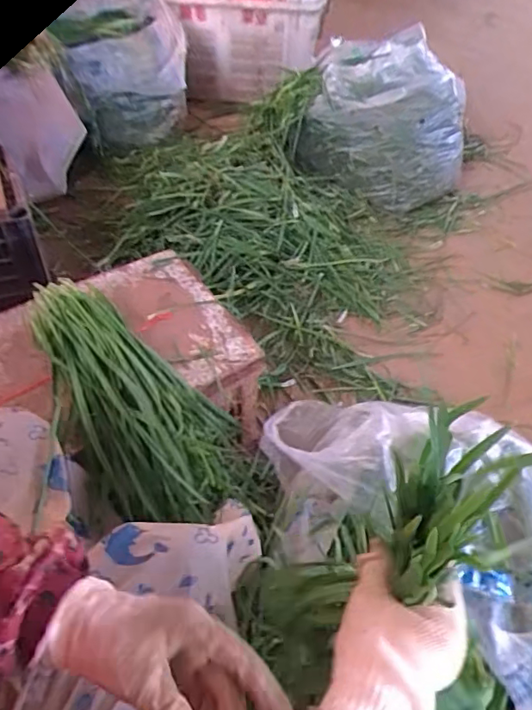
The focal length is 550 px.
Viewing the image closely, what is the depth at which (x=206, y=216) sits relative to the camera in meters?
1.272

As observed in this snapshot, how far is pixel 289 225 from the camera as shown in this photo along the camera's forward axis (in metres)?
1.329

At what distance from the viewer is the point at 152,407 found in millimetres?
739

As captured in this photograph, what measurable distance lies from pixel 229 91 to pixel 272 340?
35.63 inches

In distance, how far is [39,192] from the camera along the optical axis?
1.340 meters

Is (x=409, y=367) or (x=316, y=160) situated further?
(x=316, y=160)

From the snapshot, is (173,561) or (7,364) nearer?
(173,561)

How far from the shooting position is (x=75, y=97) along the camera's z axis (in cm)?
136.2

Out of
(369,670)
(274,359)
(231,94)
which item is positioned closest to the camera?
(369,670)

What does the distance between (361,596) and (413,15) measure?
1953 mm

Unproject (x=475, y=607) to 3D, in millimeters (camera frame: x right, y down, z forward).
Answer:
(241, 290, 630)

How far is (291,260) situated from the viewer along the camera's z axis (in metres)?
1.305

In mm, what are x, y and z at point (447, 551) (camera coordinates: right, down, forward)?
(104, 112, 313)

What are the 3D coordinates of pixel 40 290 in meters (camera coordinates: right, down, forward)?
(-0.334, -0.095, 0.810)

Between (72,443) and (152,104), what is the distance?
106.8 cm

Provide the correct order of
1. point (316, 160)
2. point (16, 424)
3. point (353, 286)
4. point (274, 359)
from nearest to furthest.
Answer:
point (16, 424), point (274, 359), point (353, 286), point (316, 160)

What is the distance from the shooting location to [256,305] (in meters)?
1.237

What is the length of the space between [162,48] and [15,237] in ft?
2.262

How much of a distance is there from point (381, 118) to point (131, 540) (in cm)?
120.6

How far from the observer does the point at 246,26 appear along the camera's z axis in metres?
1.554

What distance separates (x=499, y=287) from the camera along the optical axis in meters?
1.337

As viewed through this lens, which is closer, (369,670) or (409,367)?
(369,670)

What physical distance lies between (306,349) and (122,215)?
58.4 cm
